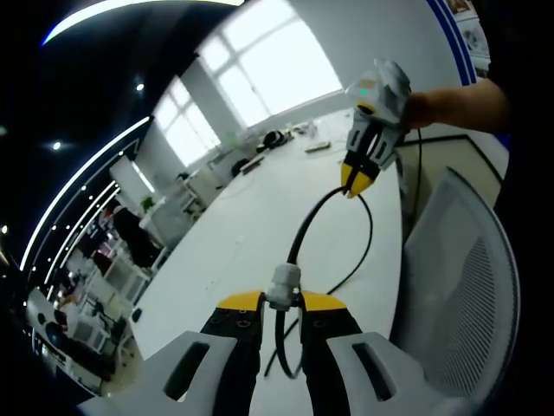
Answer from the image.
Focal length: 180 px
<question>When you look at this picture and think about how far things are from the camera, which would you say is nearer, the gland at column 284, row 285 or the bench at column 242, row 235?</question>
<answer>the gland</answer>
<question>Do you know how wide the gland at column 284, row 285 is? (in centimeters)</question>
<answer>1.6 cm</answer>
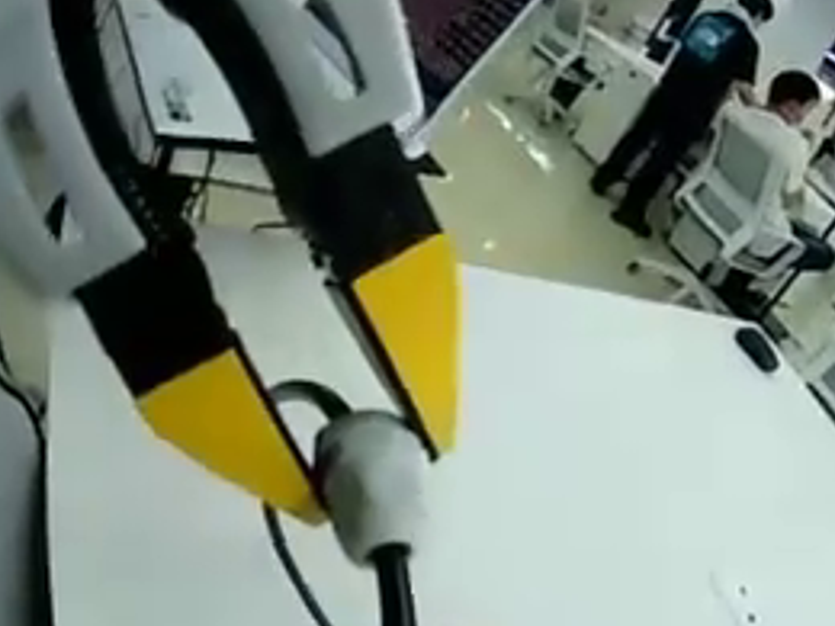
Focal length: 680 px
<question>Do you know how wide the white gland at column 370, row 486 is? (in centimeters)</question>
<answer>2.1 cm</answer>
